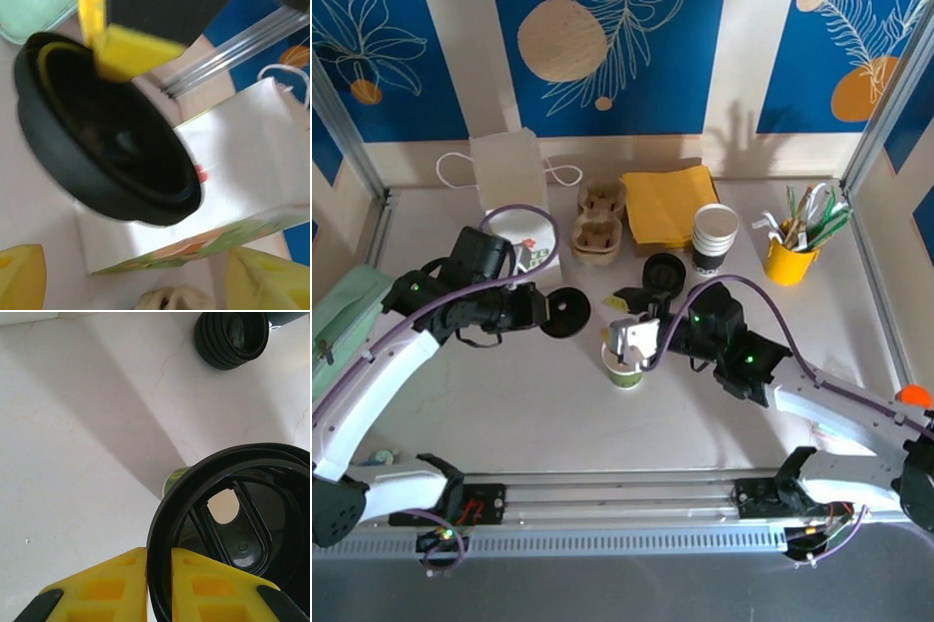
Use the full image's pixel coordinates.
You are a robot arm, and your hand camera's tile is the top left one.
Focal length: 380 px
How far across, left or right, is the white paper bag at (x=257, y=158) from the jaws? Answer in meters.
Right: 0.106 meters.

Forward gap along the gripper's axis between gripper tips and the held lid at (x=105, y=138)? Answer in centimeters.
Around 8.2 centimeters.

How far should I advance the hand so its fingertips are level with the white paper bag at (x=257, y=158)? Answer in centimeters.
Around 21.4 centimeters.

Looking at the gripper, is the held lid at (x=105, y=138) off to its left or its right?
Left.

